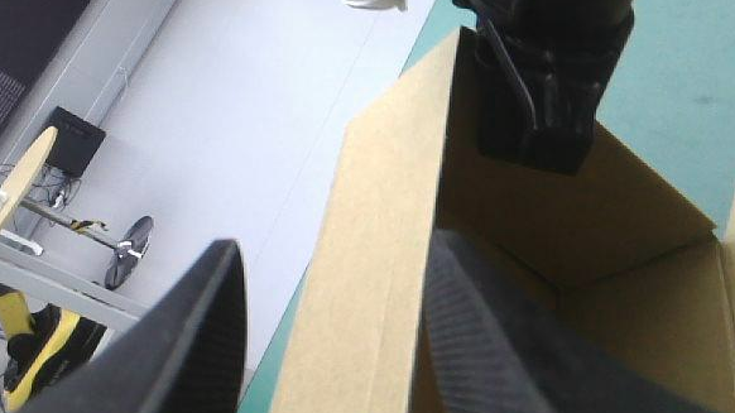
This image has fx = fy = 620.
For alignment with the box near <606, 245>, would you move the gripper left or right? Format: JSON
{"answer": "right"}
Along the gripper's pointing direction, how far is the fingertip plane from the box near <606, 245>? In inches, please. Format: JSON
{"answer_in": 8}
